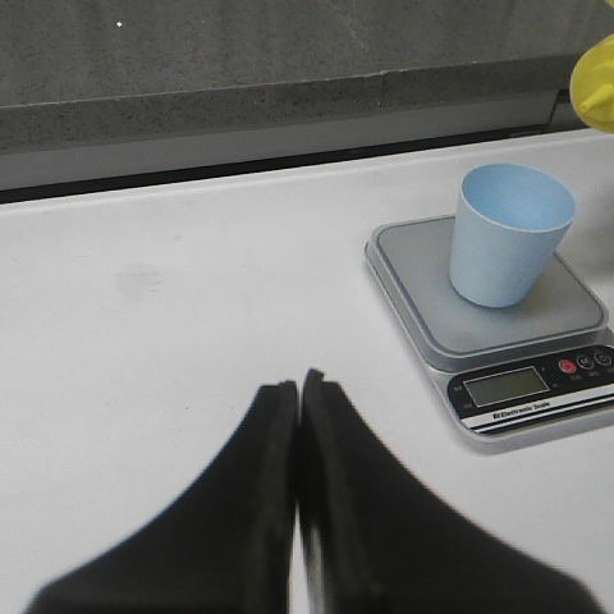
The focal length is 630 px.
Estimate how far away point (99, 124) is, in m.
0.552
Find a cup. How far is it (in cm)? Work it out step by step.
Location: (514, 210)
Opposite edges: (494, 305), (525, 167)
Span in the image = √((525 − 494)² + (305 − 167)²) = 141 px
Real span ≈ 9.9 cm
Distance = focal length × real span ÷ span in the image = 630 × 9.9 ÷ 141 = 44.2 cm
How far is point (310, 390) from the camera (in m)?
0.119
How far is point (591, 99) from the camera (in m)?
0.399
